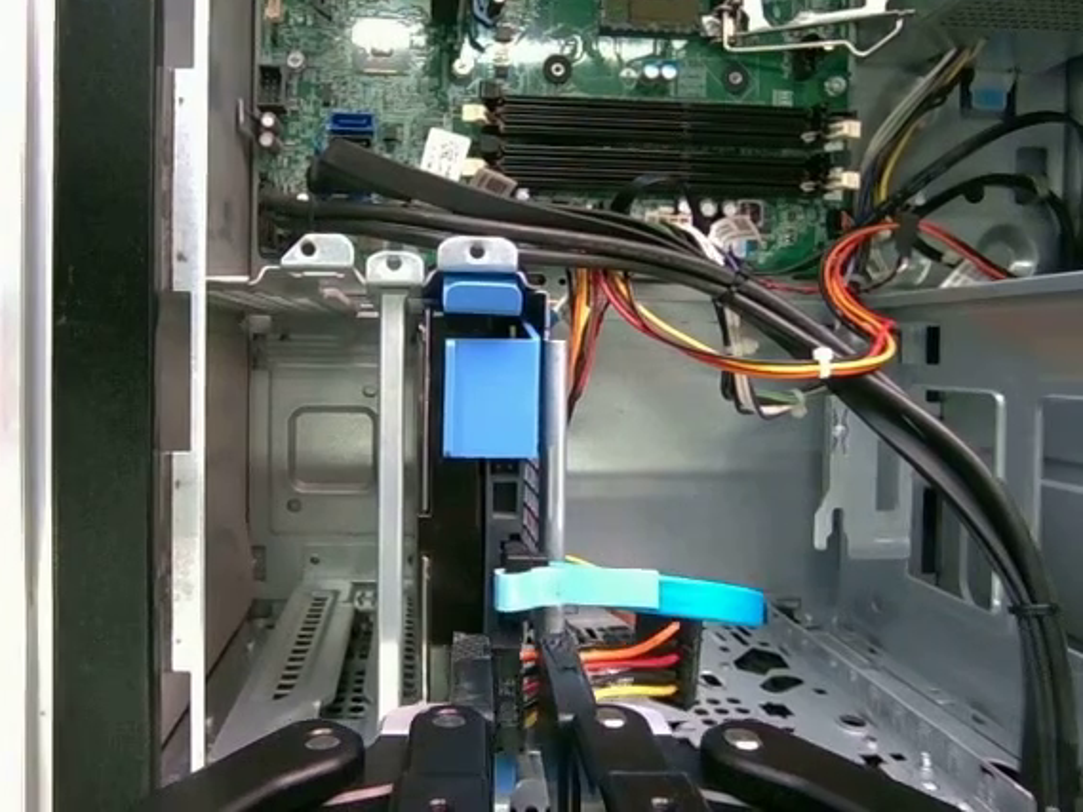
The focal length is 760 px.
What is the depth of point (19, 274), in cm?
30.7
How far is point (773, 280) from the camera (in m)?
0.313
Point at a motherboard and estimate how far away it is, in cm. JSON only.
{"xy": [526, 40], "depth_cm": 30.4}
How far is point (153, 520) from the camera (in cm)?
14.4
